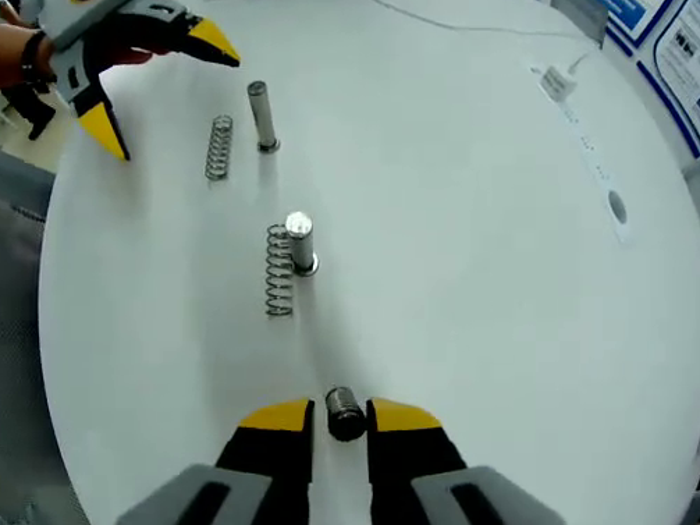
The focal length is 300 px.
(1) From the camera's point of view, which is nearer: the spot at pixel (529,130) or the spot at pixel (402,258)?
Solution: the spot at pixel (402,258)
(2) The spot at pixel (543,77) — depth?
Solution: ~25.9 centimetres
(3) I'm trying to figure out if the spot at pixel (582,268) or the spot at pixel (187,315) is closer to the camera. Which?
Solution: the spot at pixel (187,315)
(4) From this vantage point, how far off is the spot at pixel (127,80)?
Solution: ~21.4 centimetres
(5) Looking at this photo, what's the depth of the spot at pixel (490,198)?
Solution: ~20.5 centimetres
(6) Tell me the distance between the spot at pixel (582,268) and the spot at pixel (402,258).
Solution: ~17.3 centimetres
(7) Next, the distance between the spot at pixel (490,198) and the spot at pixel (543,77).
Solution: ~24.0 centimetres
